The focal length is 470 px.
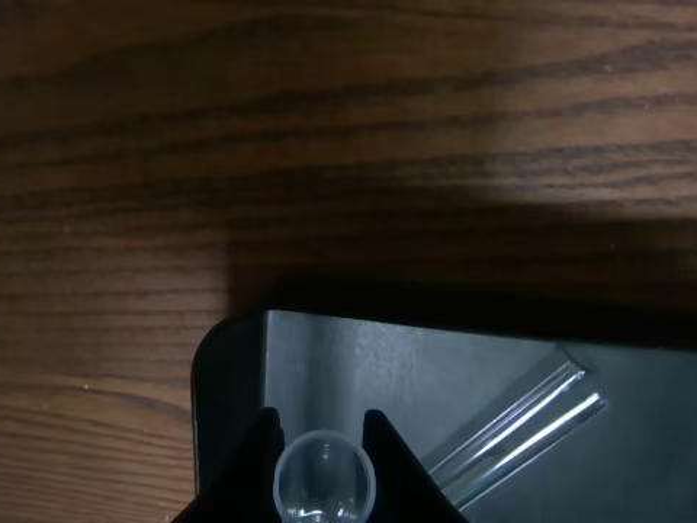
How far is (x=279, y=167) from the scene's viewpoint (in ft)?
0.456

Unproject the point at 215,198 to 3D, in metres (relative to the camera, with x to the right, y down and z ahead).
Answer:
(-0.041, -0.019, 0.142)

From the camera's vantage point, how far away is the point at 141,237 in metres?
0.147

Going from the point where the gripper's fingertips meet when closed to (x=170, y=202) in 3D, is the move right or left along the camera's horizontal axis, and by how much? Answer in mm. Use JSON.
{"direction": "left", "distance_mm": 50}

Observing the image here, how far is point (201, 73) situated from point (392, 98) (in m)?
0.055

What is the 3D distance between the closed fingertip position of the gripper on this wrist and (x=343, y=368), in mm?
56

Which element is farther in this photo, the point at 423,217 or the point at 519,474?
the point at 519,474

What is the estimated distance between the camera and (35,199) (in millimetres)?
144

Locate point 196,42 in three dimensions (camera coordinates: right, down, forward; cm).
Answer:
(-4.3, -6.1, 12.9)

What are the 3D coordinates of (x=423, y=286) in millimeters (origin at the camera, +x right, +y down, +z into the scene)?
(23, 8, 150)

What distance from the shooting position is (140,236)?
5.78 inches

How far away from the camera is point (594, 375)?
0.504 ft

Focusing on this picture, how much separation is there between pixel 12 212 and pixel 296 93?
10.1 centimetres

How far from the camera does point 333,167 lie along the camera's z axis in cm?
13.9

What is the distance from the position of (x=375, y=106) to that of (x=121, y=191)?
0.267 feet

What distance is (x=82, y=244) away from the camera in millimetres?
149

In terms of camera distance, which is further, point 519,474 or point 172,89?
point 519,474

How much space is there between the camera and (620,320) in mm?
149

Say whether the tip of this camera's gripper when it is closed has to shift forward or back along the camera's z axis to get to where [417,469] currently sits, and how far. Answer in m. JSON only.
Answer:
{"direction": "back", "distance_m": 0.023}

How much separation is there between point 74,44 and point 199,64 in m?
0.037

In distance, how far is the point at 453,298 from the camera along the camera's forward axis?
15.1cm

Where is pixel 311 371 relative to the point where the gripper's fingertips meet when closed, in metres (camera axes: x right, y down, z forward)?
(-0.007, 0.000, 0.056)

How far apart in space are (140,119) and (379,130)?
7.1 cm

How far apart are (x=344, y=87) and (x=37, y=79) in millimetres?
91
